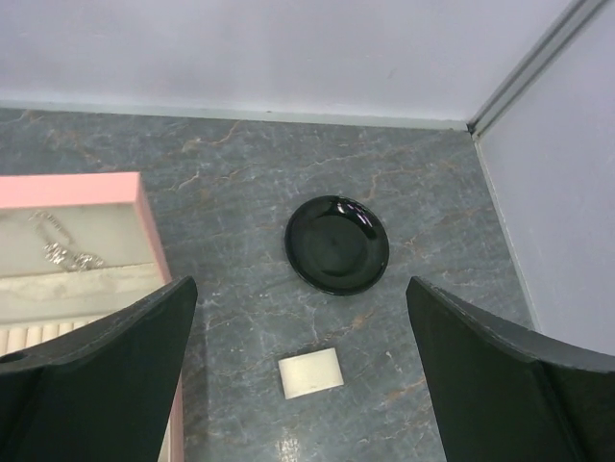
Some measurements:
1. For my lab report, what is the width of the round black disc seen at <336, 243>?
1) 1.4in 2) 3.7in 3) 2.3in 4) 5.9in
4) 5.9in
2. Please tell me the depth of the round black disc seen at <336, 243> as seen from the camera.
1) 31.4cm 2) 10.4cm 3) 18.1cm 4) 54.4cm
4) 54.4cm
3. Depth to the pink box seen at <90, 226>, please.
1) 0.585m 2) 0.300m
2) 0.300m
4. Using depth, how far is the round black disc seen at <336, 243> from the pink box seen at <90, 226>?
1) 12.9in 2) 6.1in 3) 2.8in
1) 12.9in
